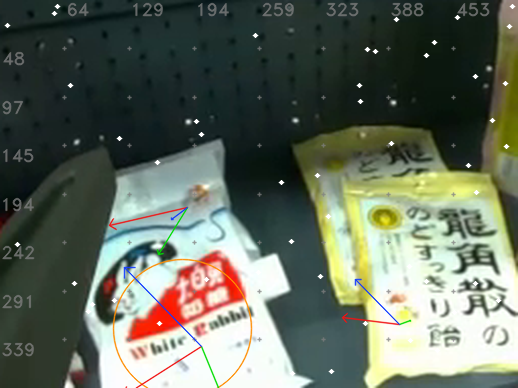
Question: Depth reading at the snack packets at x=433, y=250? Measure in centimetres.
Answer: 52.7 centimeters

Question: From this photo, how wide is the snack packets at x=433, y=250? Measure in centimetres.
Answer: 12.2 centimeters

